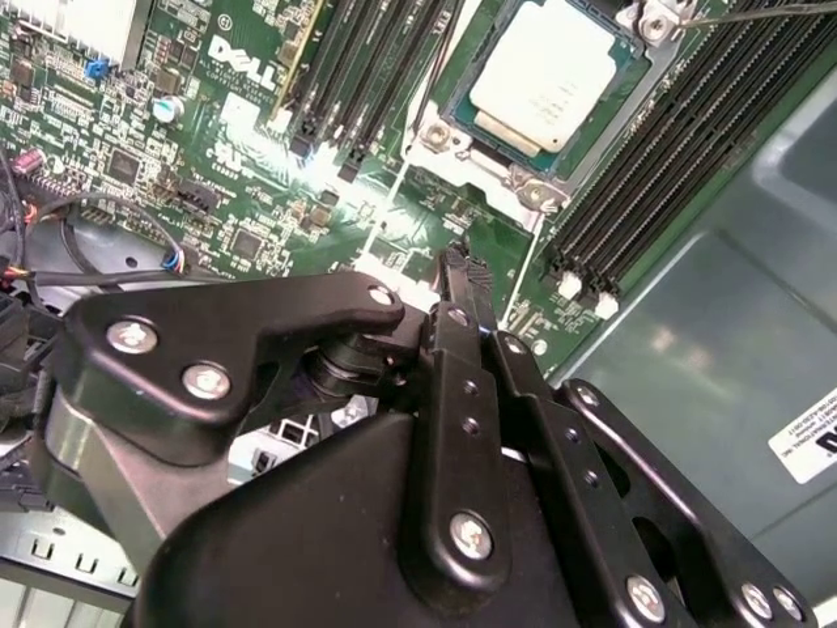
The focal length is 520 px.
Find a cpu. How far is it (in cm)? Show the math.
Pixel: (549, 72)
Edge pixels: (499, 40), (596, 102)
Span in pixels = sqrt((596 - 499)**2 + (102 - 40)**2) = 115 px
Actual span ~ 4.2 cm
Depth = focal length * actual span / span in pixels = 520 * 4.2 / 115 = 19.0 cm
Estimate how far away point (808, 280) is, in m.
0.162
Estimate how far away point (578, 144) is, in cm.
20.6
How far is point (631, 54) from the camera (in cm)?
18.3
